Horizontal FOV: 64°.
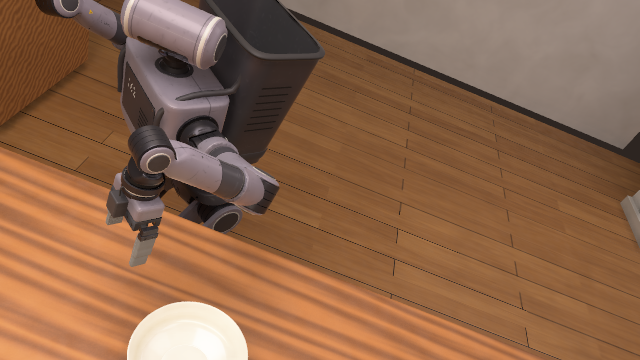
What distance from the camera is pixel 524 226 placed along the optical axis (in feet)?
10.946

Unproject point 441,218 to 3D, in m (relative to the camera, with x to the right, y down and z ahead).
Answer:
(0.742, 0.235, 3.102)

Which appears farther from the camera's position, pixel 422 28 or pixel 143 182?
pixel 422 28

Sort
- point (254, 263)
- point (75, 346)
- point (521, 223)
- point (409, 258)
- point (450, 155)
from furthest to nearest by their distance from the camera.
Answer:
1. point (450, 155)
2. point (521, 223)
3. point (409, 258)
4. point (254, 263)
5. point (75, 346)

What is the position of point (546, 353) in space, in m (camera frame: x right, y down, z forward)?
(1.150, 0.881, 2.579)

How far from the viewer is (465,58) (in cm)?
457.4

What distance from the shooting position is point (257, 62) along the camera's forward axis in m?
1.278

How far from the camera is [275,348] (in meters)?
1.081

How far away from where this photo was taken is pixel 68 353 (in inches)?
36.76

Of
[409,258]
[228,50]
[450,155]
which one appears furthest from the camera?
[450,155]

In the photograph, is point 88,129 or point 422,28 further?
point 422,28

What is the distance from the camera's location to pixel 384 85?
4.134m

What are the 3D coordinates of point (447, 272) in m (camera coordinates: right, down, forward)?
(0.696, 0.505, 2.771)

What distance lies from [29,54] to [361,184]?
1871 millimetres

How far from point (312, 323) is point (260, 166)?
1.811 metres

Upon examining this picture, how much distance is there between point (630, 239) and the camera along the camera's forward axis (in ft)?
12.021

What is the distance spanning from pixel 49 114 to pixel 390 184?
1960 millimetres

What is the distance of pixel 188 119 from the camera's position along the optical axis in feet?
4.232

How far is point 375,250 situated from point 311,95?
55.14 inches

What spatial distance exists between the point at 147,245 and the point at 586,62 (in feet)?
14.842

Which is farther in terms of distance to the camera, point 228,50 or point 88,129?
point 88,129

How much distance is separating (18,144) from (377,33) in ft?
10.301

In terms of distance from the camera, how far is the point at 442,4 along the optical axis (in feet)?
14.206
